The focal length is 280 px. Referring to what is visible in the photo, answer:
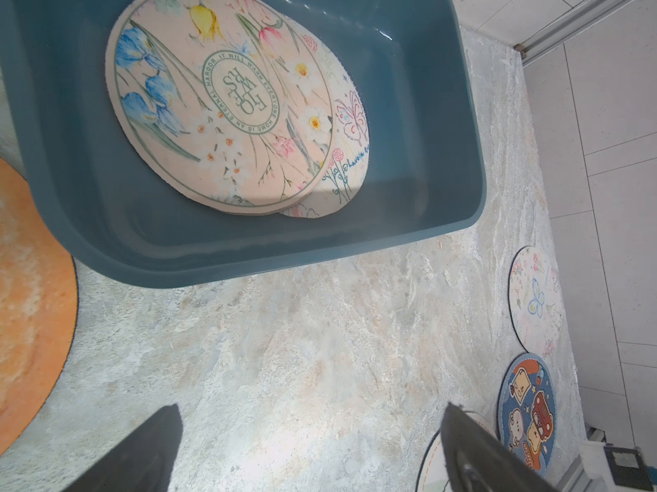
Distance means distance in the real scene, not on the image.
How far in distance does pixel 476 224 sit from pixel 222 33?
372 millimetres

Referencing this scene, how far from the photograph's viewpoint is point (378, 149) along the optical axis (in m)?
0.307

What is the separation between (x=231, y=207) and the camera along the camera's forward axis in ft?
0.676

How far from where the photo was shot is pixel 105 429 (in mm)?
161

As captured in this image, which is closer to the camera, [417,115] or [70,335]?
[70,335]

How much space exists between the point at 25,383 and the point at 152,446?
0.138m

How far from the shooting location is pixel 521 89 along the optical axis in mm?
529

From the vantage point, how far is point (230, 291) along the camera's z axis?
21.0cm

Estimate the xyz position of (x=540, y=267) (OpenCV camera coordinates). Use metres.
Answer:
(0.363, 0.035, 0.492)

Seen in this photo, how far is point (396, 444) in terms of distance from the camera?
0.284 m

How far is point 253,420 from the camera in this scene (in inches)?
8.25

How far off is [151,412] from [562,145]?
2.403 feet

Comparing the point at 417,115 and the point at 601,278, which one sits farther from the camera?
the point at 601,278

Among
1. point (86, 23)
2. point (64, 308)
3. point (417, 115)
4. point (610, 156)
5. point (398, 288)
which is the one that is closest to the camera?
point (64, 308)

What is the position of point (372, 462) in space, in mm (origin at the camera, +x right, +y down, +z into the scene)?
(42, 199, 266)

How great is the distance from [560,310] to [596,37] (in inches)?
17.60

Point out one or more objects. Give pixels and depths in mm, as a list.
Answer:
- floral coaster (222, 111): 206 mm

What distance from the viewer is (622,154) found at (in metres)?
0.496
